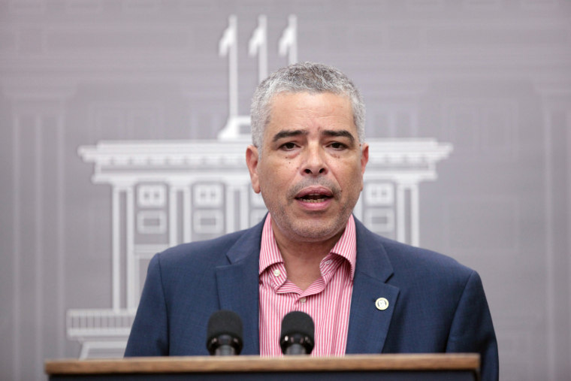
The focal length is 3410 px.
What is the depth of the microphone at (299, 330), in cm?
421.0
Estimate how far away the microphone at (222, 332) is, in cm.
421.0
